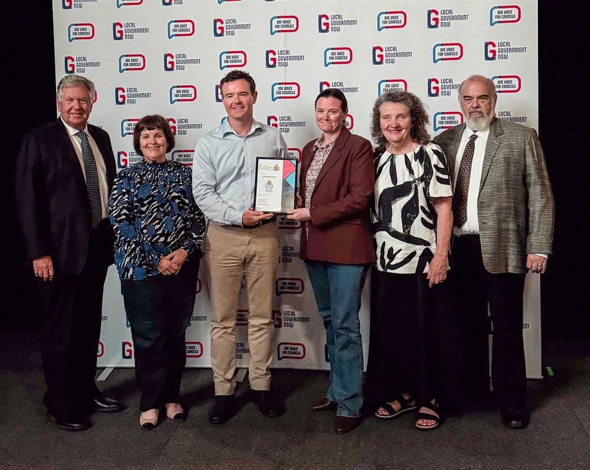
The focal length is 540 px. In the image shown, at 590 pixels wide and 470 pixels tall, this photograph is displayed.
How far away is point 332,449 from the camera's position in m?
2.46

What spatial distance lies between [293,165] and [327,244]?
16.3 inches

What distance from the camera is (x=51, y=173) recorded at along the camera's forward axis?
2.64m

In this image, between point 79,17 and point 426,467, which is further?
point 79,17

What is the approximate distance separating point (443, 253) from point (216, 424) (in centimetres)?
141

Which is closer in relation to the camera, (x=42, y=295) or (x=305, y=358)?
(x=42, y=295)

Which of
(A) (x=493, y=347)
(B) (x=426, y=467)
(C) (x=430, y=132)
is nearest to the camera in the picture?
(B) (x=426, y=467)

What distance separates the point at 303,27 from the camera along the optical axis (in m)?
3.32

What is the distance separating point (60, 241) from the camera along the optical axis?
2650 millimetres

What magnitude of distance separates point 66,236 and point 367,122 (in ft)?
6.06

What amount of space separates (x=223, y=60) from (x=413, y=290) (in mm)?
1874

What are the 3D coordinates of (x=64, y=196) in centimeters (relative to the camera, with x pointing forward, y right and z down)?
(266, -113, -19)

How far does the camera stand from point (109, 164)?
113 inches

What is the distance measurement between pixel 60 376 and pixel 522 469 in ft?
7.19

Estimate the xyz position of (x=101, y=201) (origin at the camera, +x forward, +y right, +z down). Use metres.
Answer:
(2.79, -1.00, -0.17)

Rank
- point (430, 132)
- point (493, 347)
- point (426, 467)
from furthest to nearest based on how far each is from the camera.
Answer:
point (430, 132)
point (493, 347)
point (426, 467)

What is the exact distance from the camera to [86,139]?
278cm

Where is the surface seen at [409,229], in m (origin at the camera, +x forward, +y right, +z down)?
(2.54, 0.53, -0.03)

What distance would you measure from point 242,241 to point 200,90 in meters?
1.23

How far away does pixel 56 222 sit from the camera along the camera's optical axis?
104 inches

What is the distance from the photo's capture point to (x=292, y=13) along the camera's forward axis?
10.9 feet

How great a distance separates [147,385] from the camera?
271 centimetres
